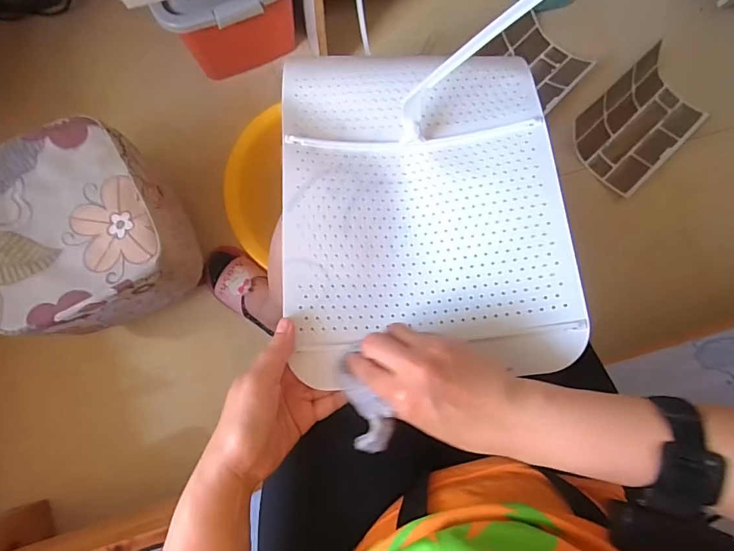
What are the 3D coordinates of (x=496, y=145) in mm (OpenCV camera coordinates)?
(132, -131, 443)

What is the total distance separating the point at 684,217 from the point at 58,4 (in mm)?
1412

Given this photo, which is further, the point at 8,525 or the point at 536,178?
the point at 8,525

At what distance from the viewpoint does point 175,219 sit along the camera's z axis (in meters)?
0.76

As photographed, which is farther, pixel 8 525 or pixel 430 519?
pixel 8 525

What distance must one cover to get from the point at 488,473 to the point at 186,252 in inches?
23.36

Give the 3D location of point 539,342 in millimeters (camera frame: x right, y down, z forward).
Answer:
(149, 57, 376)

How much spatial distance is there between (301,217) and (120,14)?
95.9cm

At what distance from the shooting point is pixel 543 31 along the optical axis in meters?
1.06

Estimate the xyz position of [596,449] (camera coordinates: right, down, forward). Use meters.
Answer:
(0.150, 0.114, 0.285)

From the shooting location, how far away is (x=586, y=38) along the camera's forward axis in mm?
1049

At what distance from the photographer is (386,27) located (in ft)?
3.42

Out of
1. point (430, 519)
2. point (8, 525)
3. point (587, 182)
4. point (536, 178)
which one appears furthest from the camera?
point (587, 182)

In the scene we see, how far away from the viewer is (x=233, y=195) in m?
0.85

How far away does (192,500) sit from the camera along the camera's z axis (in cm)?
32.4

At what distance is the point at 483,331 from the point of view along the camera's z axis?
0.40 metres

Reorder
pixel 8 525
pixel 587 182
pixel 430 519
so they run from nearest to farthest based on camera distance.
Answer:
pixel 430 519, pixel 8 525, pixel 587 182

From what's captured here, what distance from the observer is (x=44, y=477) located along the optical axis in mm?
899

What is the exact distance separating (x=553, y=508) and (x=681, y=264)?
2.767 feet

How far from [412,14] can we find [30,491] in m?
1.27

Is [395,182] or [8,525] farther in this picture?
[8,525]

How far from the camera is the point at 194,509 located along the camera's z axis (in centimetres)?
32.1

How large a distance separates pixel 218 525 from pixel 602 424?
275 mm
